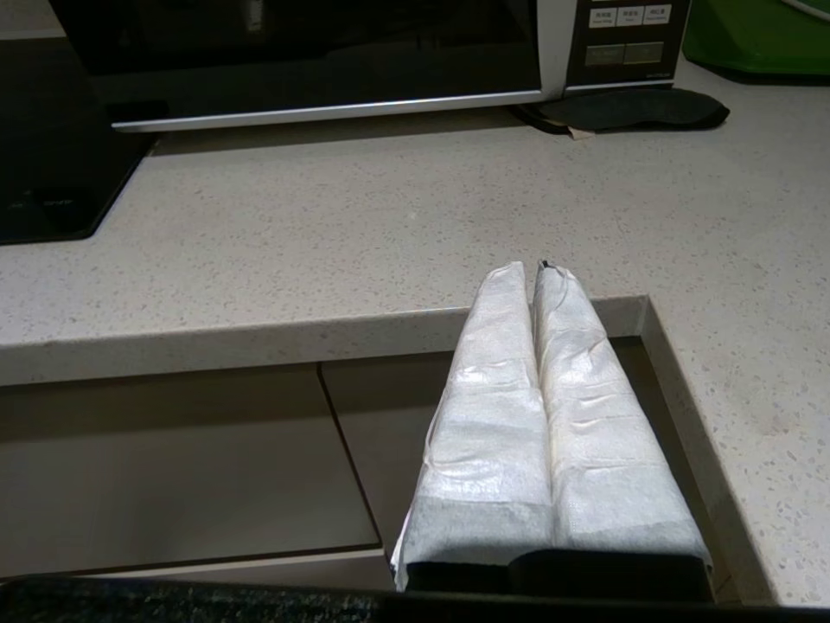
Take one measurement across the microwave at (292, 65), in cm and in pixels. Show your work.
True size ≈ 46.4 cm
Endpoints: (83, 65), (674, 65)
Size in pixels = 674 - 83 = 591 px
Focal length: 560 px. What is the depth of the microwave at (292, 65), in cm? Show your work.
Distance from the camera = focal length × true size / size in pixels = 560 × 46.4 / 591 = 44.0 cm
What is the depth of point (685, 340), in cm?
30.7
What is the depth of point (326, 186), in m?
0.422
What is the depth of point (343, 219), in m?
0.392
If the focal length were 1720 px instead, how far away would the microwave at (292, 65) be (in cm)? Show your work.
Distance from the camera = focal length × true size / size in pixels = 1720 × 46.4 / 591 = 135.0 cm
